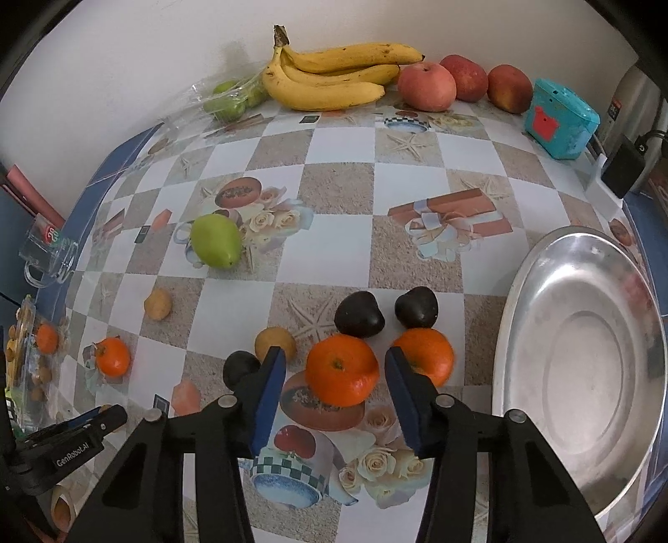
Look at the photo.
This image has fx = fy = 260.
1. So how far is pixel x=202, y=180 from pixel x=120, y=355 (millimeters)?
~205 mm
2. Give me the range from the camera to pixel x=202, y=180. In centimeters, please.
Looks like 24.8 cm.
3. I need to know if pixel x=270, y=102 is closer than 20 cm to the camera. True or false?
false
